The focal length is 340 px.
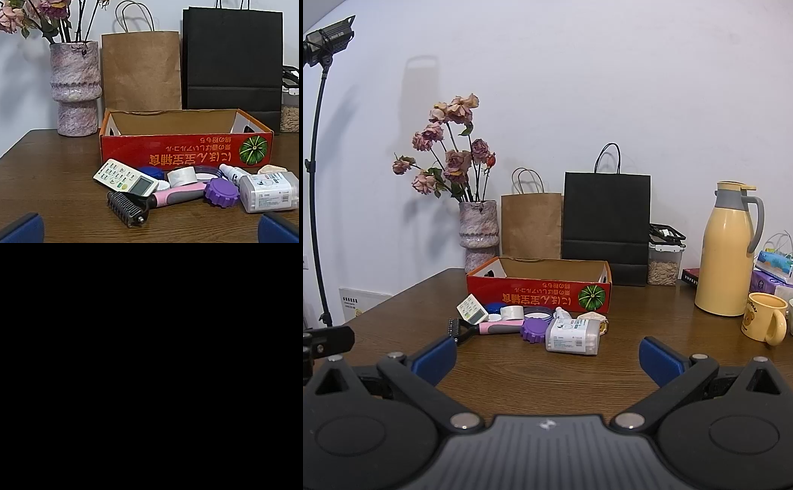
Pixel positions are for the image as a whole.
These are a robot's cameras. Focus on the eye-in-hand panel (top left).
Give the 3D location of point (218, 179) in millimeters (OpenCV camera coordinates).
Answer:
(107, 90, 511)

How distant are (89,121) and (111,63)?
0.555 ft

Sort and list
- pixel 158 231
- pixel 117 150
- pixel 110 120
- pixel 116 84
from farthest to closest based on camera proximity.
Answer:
pixel 116 84
pixel 110 120
pixel 117 150
pixel 158 231

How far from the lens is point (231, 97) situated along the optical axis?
2.770 feet

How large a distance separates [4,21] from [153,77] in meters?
0.40

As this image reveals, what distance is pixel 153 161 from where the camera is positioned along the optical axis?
619 mm

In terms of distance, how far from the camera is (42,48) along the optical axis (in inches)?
36.15

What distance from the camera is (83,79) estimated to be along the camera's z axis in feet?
2.68

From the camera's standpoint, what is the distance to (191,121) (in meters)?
0.84

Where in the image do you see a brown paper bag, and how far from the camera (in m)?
(141, 70), 0.874 m

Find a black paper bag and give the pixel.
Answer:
(233, 59)

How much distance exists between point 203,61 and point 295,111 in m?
0.29

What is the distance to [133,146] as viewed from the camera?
2.001 feet

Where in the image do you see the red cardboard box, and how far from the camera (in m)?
(186, 142), 0.614 m

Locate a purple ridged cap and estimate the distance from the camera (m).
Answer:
(220, 192), 0.481 m

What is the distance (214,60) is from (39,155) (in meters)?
0.48

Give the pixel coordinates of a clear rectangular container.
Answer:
(272,192)

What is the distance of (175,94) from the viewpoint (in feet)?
2.88

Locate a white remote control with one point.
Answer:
[125, 178]

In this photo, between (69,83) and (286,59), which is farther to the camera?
(286,59)

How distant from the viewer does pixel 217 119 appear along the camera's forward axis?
0.84 meters

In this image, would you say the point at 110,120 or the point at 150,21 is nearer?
the point at 110,120

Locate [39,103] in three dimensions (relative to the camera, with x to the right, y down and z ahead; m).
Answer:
(-0.323, -0.055, 0.955)
